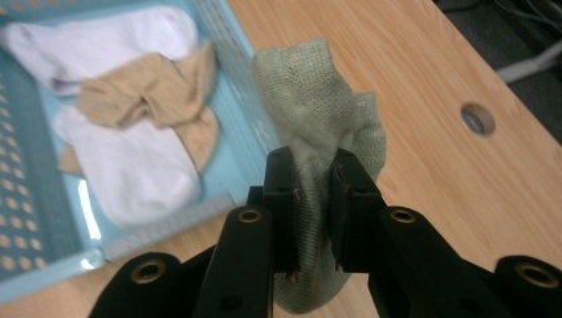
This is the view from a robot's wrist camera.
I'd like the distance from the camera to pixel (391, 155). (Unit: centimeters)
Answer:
Looks like 32.4 centimeters.
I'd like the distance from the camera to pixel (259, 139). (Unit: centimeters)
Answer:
Looks like 28.7 centimeters.
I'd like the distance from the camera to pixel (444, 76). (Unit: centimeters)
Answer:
Looks like 38.9 centimeters.
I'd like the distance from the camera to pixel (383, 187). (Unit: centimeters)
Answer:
Looks like 30.6 centimeters.
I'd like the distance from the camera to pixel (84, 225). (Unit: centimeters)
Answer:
Looks like 23.8 centimeters.
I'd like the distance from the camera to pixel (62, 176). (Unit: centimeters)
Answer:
Looks like 24.9 centimeters.
